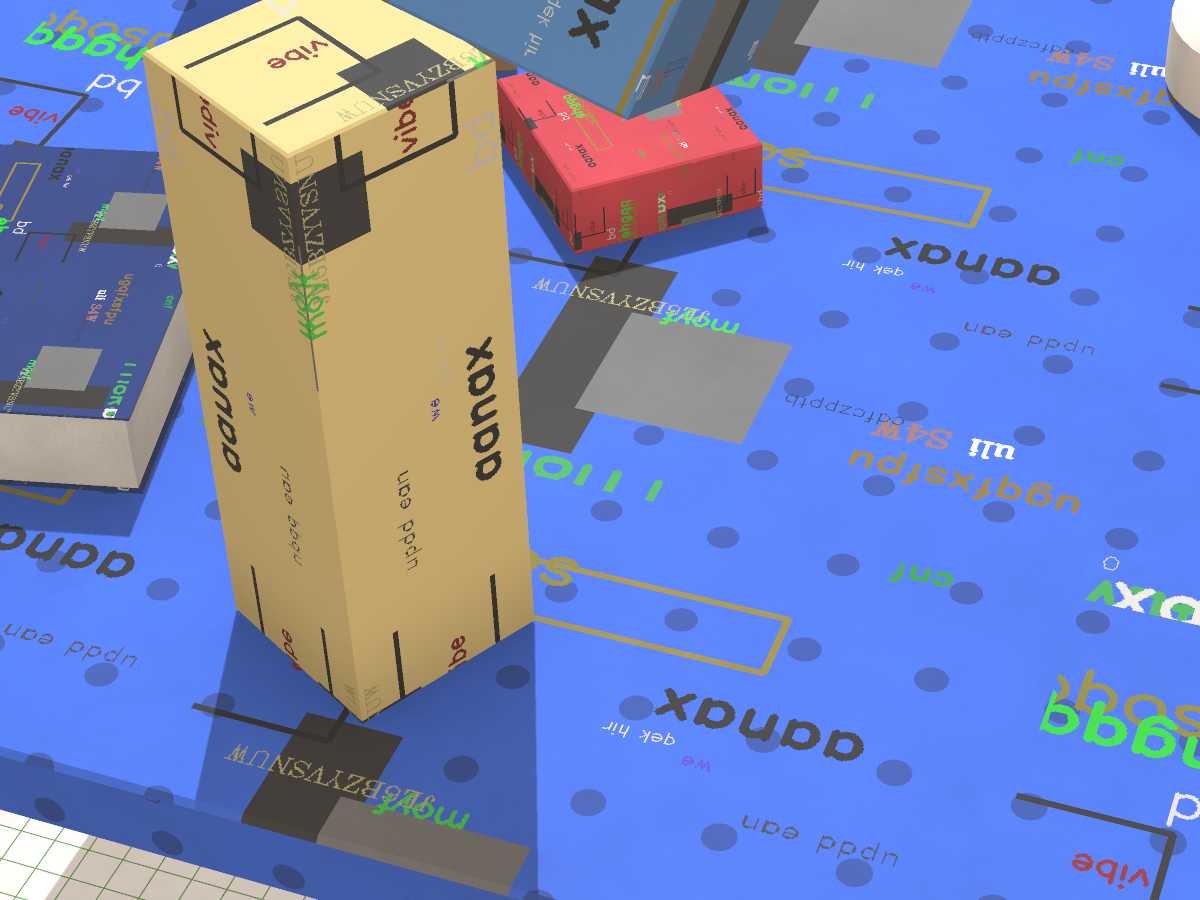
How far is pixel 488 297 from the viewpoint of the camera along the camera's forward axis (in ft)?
2.483

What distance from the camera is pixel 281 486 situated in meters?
0.780

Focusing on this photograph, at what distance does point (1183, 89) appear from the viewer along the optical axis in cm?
104.2

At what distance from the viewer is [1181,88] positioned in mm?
1044

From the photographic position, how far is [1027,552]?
0.863m

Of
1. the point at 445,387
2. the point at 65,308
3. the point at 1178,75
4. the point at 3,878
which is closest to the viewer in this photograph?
the point at 445,387

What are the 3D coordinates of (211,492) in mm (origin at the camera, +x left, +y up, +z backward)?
(130, -14, -899)

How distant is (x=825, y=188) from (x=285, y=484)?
1.047 ft

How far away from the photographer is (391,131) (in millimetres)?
700

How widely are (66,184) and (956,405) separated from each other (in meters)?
0.332

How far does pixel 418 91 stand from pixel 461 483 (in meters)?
0.136

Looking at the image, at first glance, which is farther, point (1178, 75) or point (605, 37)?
point (1178, 75)

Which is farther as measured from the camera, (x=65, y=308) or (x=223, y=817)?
(x=65, y=308)

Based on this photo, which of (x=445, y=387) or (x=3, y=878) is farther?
(x=3, y=878)

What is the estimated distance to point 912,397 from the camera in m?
0.924

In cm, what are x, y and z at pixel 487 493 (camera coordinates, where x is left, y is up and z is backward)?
(3.3, -1.3, -79.9)

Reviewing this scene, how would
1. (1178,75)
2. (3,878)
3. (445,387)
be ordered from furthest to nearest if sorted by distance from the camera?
(3,878)
(1178,75)
(445,387)

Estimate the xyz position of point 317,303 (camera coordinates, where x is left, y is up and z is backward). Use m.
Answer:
(0.075, 0.039, -0.713)

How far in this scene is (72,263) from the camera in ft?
3.099

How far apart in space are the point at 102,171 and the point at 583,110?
18.0 centimetres

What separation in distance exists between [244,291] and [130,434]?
0.540 ft

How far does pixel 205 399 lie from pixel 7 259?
0.185 m

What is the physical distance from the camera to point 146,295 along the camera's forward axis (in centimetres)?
92.9
